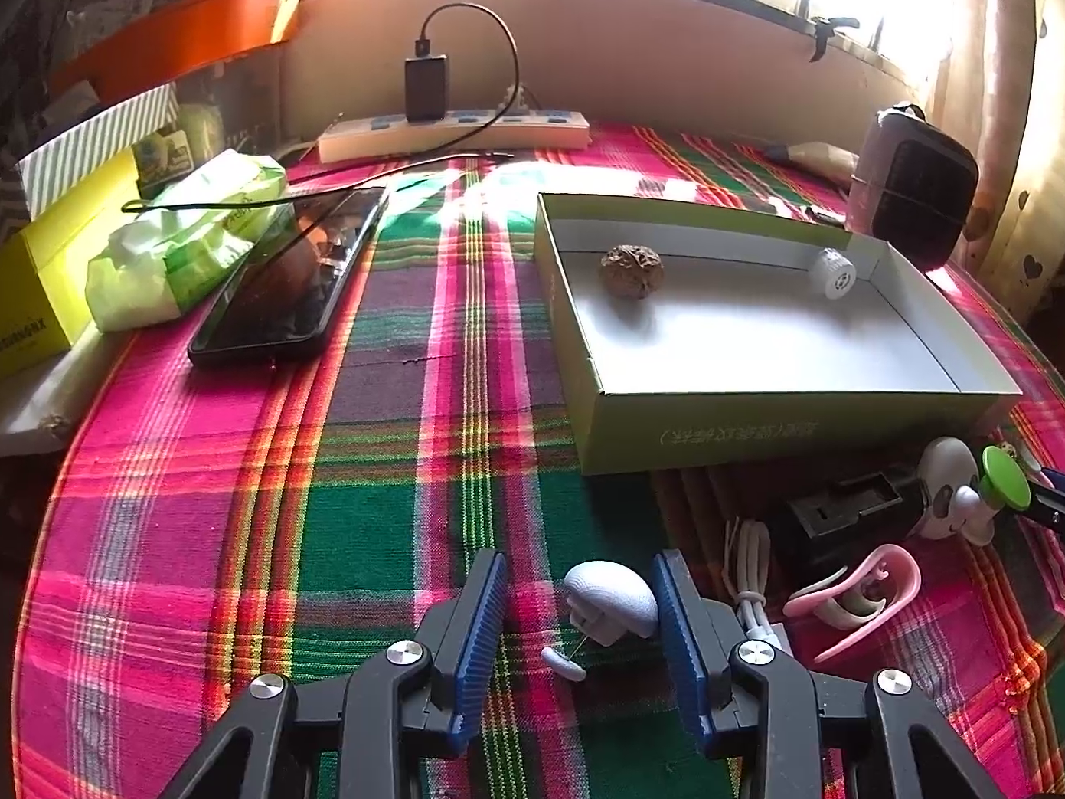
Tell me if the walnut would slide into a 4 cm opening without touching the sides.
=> yes
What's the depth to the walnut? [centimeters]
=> 19.7 cm
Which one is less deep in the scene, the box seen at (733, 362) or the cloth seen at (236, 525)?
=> the cloth
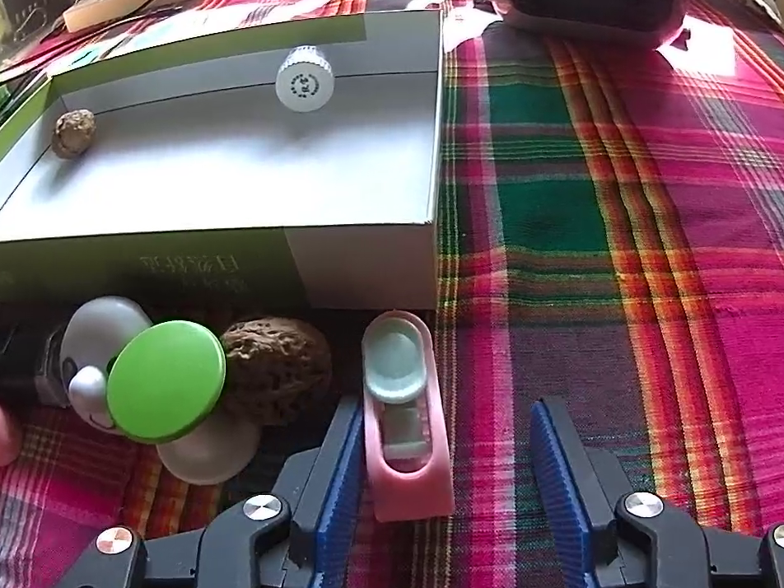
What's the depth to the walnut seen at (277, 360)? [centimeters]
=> 11.3 cm
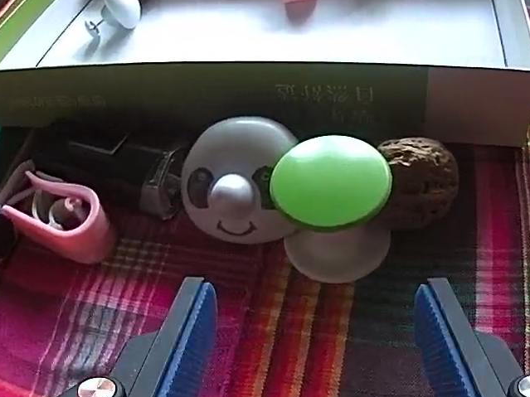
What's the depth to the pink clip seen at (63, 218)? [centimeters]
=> 16.7 cm
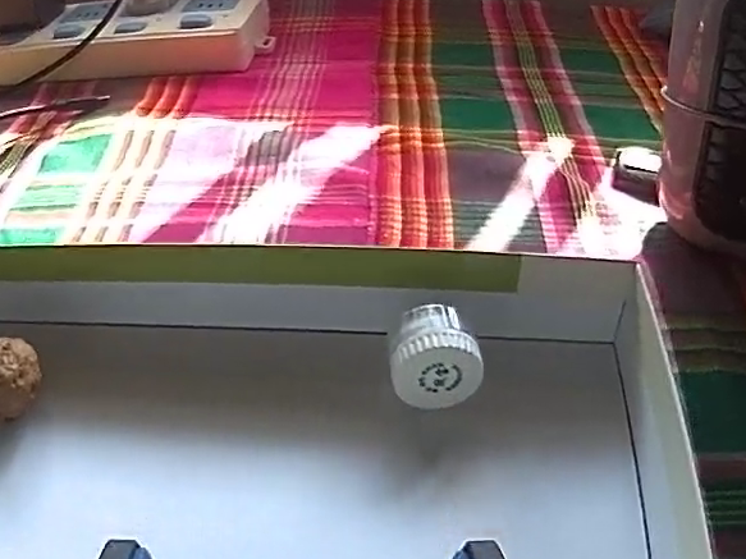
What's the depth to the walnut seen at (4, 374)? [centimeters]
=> 22.9 cm
